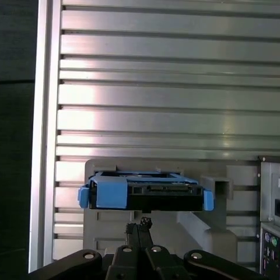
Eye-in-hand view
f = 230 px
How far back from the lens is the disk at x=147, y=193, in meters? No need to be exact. 0.20 meters
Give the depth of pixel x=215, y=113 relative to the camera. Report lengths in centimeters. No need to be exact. 37 centimeters
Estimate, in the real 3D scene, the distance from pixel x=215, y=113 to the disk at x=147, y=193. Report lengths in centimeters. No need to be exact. 22 centimeters
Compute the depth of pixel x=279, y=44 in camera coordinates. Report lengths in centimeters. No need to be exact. 38 centimeters
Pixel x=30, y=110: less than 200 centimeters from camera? yes
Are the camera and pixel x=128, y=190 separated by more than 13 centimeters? yes
